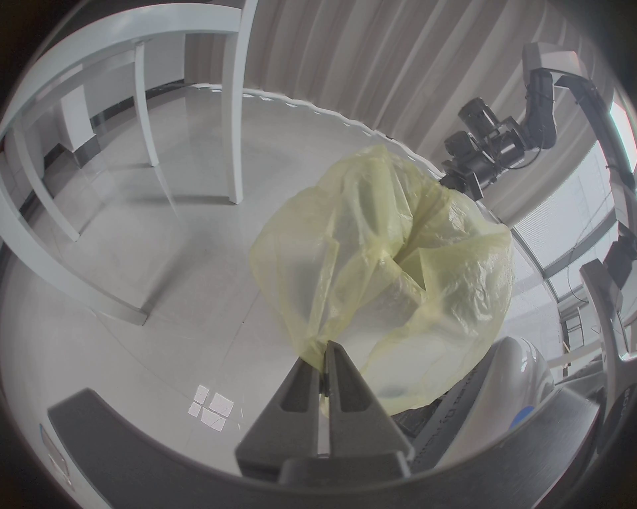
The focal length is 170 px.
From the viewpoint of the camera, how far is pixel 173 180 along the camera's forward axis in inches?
12.83

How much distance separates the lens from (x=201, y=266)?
277 millimetres

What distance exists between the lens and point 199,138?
41.0 cm

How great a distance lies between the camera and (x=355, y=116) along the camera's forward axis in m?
0.88

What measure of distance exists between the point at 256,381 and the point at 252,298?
0.14 meters

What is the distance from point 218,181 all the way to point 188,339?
1.150 feet

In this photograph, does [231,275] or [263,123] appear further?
[263,123]

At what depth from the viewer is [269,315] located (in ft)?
0.92

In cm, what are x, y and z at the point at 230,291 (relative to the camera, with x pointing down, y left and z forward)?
(6.2, 15.5, 27.6)

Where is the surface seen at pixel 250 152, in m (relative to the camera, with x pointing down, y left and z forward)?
(-0.300, 0.199, 0.435)

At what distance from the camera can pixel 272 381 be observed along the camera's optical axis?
23.5 cm

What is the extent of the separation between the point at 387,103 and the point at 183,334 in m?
1.48

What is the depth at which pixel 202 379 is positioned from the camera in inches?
7.96

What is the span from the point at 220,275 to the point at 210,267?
2.4 centimetres

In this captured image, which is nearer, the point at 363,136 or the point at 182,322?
the point at 182,322

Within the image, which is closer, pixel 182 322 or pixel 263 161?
pixel 182 322

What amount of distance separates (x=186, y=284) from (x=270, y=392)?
0.23m

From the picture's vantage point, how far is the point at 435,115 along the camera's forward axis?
0.81 m

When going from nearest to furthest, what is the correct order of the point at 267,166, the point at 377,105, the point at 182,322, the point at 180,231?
the point at 182,322, the point at 180,231, the point at 267,166, the point at 377,105

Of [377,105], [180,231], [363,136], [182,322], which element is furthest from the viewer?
[377,105]

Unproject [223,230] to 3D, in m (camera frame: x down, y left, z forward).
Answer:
(-0.052, 0.193, 0.318)

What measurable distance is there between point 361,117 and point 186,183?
1.08 meters

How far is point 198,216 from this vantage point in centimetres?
31.2
